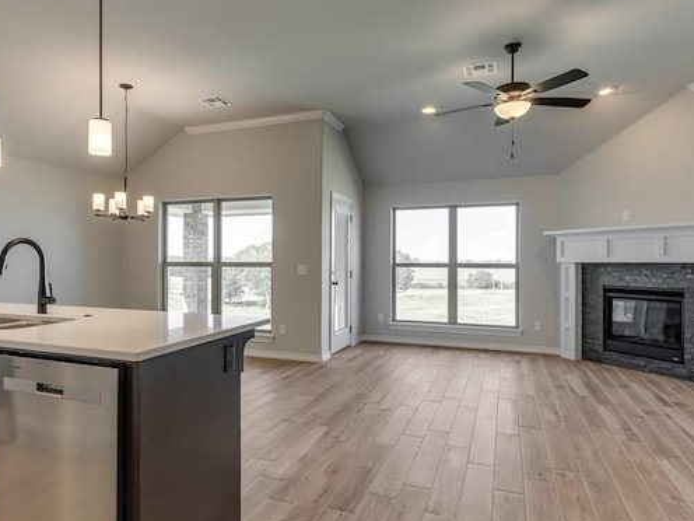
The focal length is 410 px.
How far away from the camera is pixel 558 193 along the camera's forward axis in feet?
19.9

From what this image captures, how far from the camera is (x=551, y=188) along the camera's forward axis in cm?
609

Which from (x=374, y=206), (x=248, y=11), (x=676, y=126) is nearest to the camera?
(x=248, y=11)

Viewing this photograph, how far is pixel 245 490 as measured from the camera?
229cm

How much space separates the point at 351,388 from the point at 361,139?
3665mm

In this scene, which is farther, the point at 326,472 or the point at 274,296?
the point at 274,296

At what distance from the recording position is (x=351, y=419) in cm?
337

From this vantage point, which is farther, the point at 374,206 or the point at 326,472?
the point at 374,206

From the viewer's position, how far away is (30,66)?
417 cm

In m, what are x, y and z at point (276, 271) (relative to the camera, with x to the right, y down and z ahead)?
(-0.96, 0.15, 5.60)

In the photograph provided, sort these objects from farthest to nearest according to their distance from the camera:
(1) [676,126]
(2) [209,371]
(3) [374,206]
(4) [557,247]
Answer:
(3) [374,206], (4) [557,247], (1) [676,126], (2) [209,371]

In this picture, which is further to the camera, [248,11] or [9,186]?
[9,186]

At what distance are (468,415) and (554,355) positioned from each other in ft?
10.0

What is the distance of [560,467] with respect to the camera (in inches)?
102

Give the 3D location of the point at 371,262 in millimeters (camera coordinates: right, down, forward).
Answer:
(410, 44, 6957)

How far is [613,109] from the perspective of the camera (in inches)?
197

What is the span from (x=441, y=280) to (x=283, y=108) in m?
3.54

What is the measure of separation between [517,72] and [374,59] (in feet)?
4.89

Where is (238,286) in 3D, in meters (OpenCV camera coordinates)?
(-1.62, 0.39, 6.11)

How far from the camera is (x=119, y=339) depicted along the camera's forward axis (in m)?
1.55

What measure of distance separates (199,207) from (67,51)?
274 centimetres

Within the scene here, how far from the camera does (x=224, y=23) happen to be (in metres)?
3.37

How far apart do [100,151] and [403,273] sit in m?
5.17
